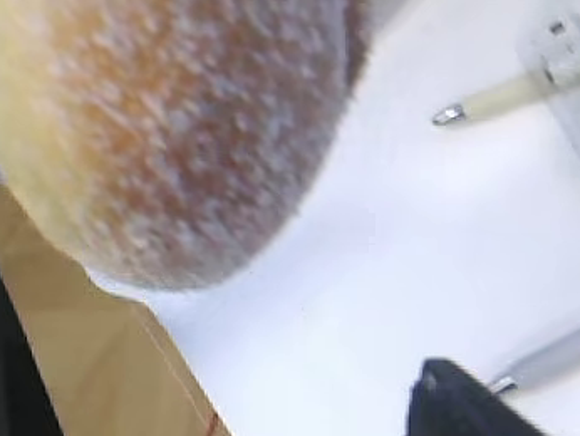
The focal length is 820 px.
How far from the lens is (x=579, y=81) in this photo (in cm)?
37.6

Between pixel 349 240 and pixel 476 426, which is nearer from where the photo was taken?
pixel 476 426

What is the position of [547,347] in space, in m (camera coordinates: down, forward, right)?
(0.052, 0.345, 0.102)

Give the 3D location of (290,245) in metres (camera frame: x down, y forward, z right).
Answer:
(0.015, 0.437, 0.000)

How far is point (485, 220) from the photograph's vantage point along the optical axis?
1.254 feet

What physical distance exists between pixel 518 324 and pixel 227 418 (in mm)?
156

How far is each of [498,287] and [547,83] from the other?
94mm

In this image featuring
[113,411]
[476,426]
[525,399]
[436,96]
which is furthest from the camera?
[113,411]

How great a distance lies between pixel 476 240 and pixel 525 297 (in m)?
0.034

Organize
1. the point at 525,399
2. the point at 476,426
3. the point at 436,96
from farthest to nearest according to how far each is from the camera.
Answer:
the point at 436,96 > the point at 525,399 > the point at 476,426

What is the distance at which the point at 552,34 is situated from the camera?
38.5cm

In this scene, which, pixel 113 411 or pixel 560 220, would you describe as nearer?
pixel 560 220

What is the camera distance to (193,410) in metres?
1.377

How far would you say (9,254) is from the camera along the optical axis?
1.781 metres

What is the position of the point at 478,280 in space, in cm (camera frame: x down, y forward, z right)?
(2.8, 37.6, 8.2)

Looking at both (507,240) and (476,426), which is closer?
(476,426)

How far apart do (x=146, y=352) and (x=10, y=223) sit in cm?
54.7

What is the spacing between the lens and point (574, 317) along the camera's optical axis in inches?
13.77

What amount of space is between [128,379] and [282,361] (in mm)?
1125

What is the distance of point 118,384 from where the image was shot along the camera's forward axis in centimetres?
149.2

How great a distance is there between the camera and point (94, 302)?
1585 millimetres

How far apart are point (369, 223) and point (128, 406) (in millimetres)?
1151

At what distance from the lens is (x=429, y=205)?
0.400 metres
